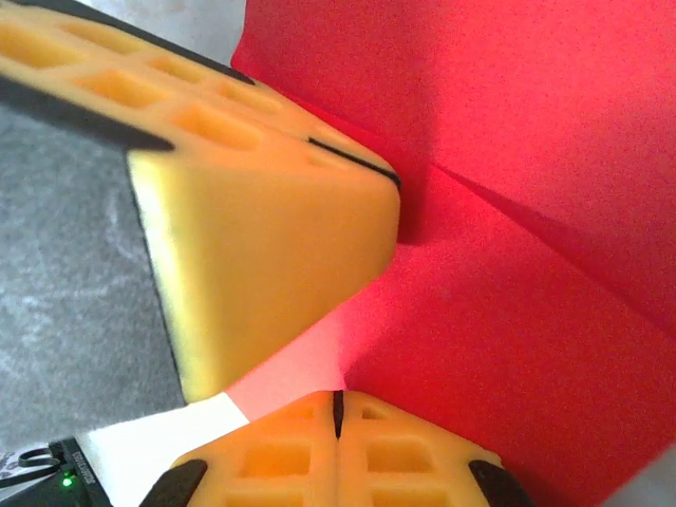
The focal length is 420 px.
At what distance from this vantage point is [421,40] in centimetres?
6.2

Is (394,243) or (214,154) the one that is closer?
(214,154)

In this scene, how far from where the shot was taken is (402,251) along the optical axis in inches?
2.91

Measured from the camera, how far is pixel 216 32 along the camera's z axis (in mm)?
97

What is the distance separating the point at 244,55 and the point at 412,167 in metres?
0.050

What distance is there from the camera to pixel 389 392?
8.4 cm

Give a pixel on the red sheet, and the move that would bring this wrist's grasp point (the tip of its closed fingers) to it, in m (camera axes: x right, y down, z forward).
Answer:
(507, 338), offset (0.025, -0.023, -0.030)

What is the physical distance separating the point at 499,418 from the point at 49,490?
437 millimetres

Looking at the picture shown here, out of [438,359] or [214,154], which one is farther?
[438,359]

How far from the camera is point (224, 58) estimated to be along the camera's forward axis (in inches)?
3.80

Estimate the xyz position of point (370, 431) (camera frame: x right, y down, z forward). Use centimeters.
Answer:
(0.6, 3.0, 7.2)

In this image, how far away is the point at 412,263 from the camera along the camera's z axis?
73mm

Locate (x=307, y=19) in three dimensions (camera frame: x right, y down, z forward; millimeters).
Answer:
(-6, -44, 76)

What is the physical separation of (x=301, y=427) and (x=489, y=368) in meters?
0.034

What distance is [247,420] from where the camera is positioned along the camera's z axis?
13.3 centimetres

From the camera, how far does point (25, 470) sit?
1.277 ft

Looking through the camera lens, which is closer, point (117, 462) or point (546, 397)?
point (546, 397)

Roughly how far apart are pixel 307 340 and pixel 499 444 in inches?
1.86
